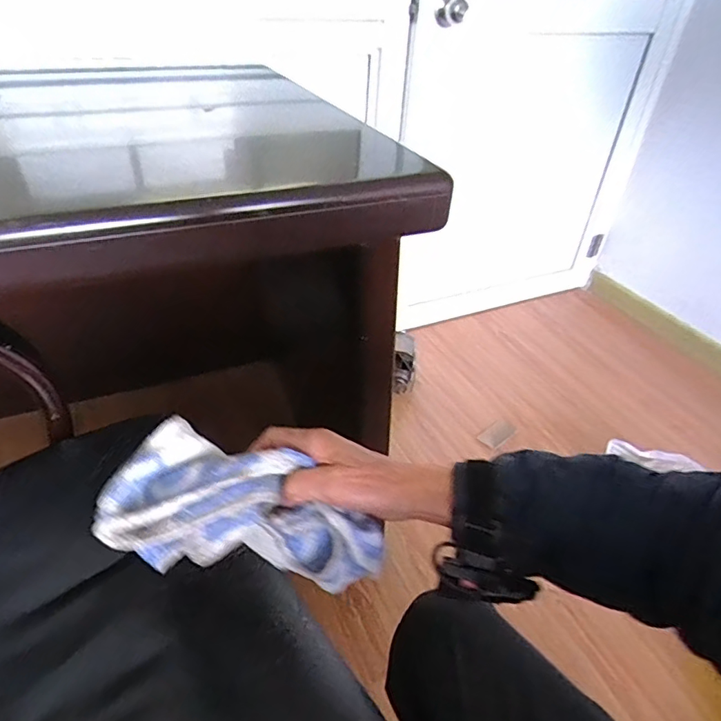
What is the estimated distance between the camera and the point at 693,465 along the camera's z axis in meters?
1.079

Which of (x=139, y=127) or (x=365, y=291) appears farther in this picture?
(x=139, y=127)

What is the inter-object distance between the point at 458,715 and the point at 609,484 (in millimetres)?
281

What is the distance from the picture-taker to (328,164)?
119.7cm

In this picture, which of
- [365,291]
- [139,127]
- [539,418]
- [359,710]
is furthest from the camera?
[539,418]

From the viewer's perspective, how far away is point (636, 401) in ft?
5.017

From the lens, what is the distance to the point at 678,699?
861 millimetres

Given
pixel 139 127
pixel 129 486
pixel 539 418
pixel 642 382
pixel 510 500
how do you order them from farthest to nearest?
pixel 642 382
pixel 539 418
pixel 139 127
pixel 510 500
pixel 129 486

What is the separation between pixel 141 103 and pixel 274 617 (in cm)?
106.2

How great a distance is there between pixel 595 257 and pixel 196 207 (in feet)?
5.804

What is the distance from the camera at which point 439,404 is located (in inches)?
57.33

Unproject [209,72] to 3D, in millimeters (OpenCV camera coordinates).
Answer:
(-306, -581, 1023)

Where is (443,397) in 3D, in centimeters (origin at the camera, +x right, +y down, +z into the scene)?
(23.8, 10.8, 148.0)

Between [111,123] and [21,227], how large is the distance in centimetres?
83.9

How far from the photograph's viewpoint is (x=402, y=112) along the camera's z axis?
133.3 centimetres

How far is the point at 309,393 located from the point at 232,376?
0.216m

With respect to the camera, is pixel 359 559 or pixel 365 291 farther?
pixel 365 291

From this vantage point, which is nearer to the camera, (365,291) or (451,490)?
(451,490)

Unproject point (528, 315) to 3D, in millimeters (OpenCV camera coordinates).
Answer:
(619, -165, 1893)

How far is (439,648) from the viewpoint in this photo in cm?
53.2

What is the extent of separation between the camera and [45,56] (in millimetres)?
1077

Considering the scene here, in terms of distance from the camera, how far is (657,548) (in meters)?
0.362

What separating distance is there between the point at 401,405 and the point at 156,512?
3.583ft
